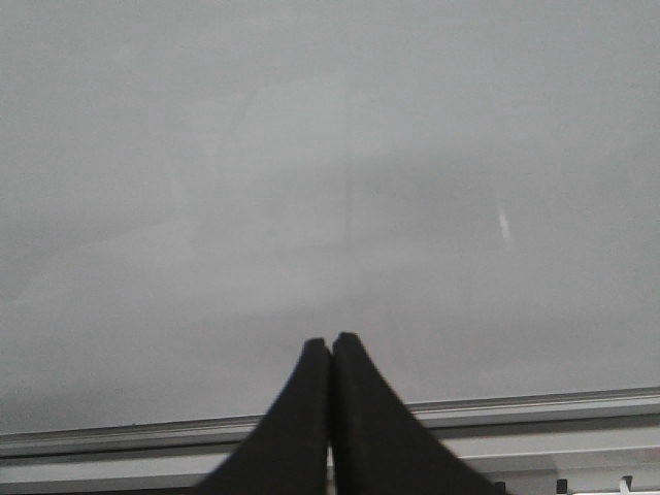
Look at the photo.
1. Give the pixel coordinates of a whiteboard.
column 330, row 155
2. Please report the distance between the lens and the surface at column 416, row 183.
approx. 9.3 in
